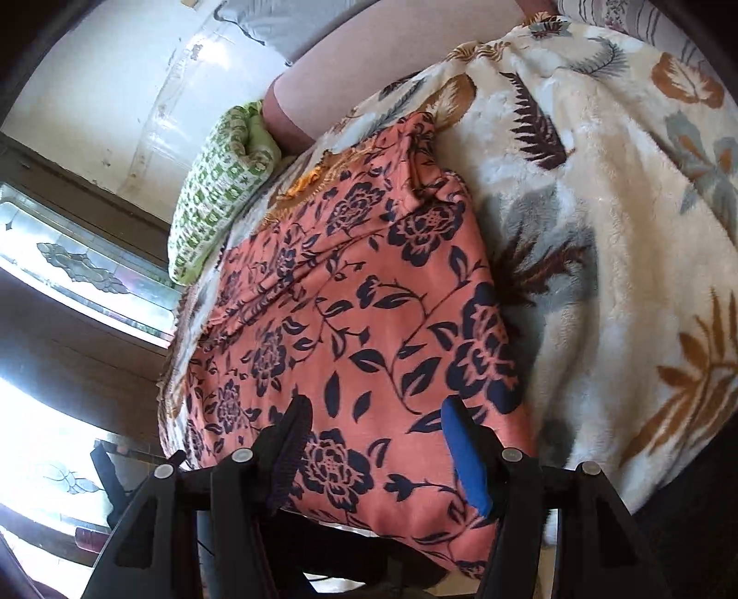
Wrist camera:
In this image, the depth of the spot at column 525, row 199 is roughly 17 cm.
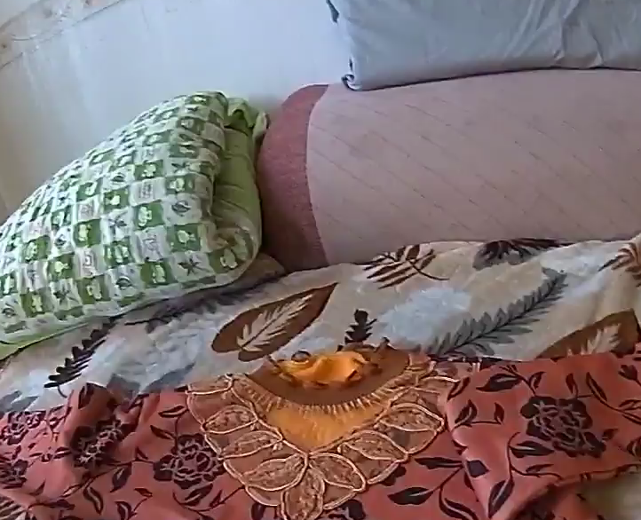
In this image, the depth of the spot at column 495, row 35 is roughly 73 cm.
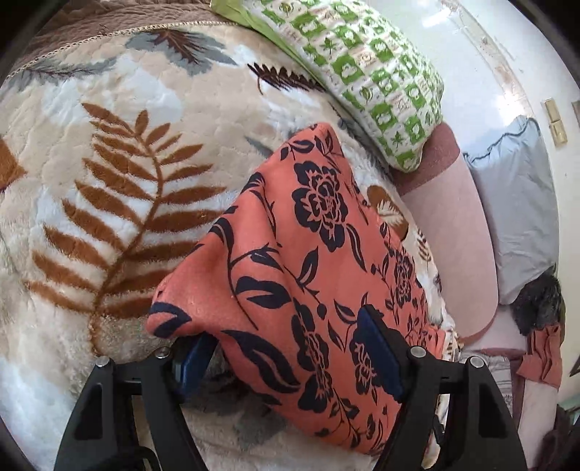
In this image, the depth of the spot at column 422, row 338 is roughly 30 cm.
